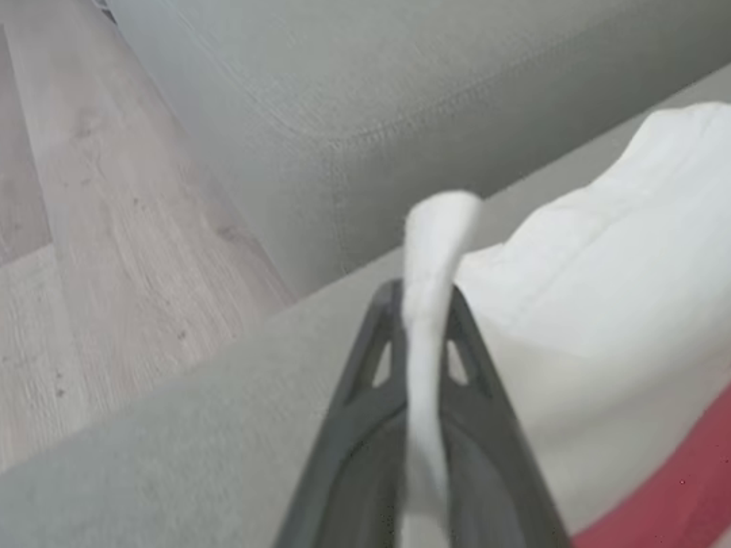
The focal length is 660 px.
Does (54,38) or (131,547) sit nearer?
(131,547)

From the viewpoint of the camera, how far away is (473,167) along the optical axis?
535 mm

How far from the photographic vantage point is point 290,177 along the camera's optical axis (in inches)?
21.80

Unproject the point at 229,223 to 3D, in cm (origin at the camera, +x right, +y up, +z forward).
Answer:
(-20.4, 7.7, 101.7)

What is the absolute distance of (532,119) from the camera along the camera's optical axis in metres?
0.542

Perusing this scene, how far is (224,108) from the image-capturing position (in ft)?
2.143

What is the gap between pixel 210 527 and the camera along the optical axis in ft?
0.872

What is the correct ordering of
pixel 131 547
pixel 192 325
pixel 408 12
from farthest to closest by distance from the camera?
pixel 192 325, pixel 408 12, pixel 131 547

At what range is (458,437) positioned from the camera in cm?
7.5

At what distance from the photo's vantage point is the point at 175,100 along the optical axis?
89.2 centimetres

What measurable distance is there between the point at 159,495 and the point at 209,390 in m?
0.058

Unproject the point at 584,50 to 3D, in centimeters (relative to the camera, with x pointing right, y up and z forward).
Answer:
(18.7, 19.1, 54.5)

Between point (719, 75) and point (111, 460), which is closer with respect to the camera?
point (111, 460)

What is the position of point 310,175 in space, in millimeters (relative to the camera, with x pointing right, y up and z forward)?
(-44, 80, 536)

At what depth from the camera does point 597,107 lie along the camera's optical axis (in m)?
0.561

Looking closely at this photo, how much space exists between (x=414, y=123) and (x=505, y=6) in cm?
15.1

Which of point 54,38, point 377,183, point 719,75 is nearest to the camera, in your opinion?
point 719,75

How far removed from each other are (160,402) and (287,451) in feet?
0.294

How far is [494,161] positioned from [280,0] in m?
0.291

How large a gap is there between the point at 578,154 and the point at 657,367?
12.41 inches

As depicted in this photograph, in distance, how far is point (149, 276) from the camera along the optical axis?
979mm

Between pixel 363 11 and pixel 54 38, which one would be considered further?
pixel 54 38

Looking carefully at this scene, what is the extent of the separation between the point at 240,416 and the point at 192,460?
1.07 inches
